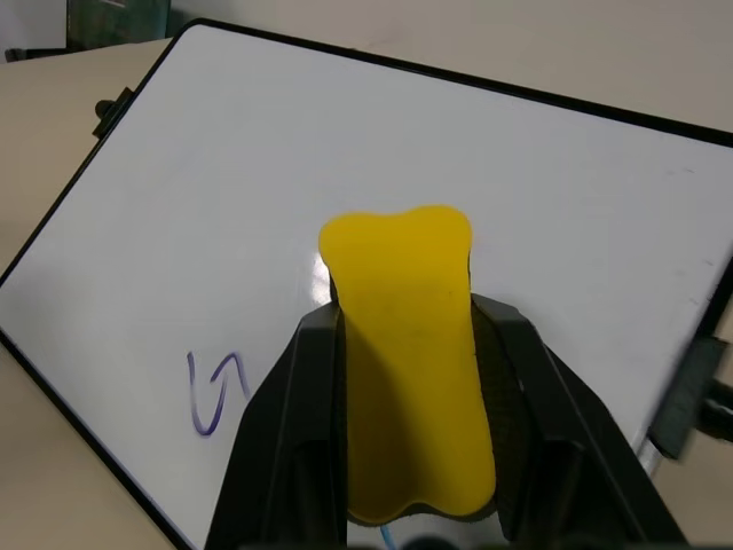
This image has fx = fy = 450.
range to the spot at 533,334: 3 in
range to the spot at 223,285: 7 in
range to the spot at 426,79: 7 in
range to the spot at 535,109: 6 in
